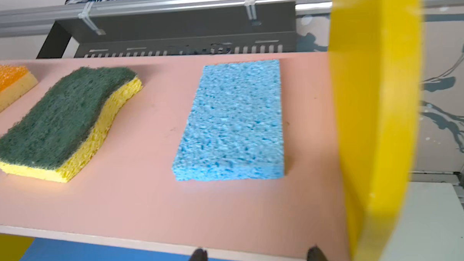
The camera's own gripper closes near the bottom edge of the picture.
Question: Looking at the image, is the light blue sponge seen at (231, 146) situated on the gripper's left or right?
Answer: left

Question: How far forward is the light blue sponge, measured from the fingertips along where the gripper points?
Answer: 88 millimeters

